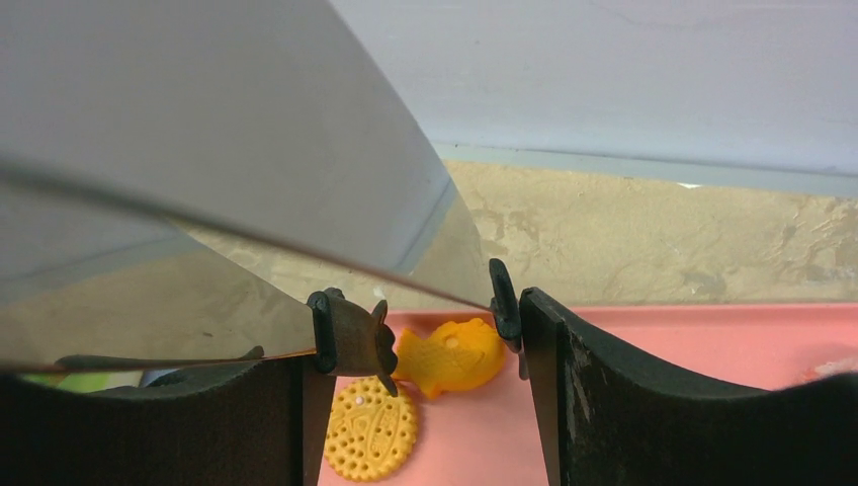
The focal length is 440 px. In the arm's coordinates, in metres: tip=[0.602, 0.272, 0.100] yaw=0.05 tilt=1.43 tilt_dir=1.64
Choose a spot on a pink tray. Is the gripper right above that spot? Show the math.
Pink tray: pixel (752, 344)
Where the gripper would land: (455, 360)
Offset right in the image ≈ 0.144 m
Offset up in the image ≈ 0.005 m
Image right, in the arm's axes = (cos(yaw), sin(yaw)) = (cos(0.05), sin(0.05)) = (0.999, 0.050)
Image up, in the arm's axes = (-sin(yaw), cos(yaw)) = (-0.050, 0.999)
Move = offset right · image right + offset up · image up = 0.144 · (0.999, 0.050) + 0.005 · (-0.050, 0.999) = (0.144, 0.012) m
Goal = tip + move = (0.602, 0.272) + (0.144, 0.012) = (0.746, 0.284) m
Length of the move = √(0.144² + 0.012²) = 0.144 m
Lined up (within 0.02 m)? 0.144 ≥ 0.02, so no
